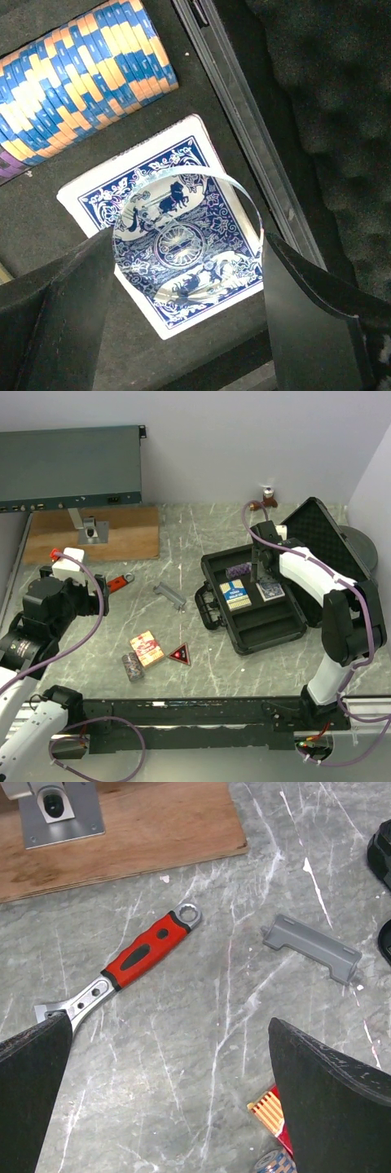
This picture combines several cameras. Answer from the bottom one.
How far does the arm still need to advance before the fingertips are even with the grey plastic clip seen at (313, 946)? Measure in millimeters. around 207 mm
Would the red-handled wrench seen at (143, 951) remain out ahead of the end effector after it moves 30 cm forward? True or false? false
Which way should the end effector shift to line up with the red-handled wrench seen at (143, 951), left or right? left
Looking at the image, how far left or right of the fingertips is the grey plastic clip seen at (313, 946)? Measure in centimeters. right: 15.1 cm
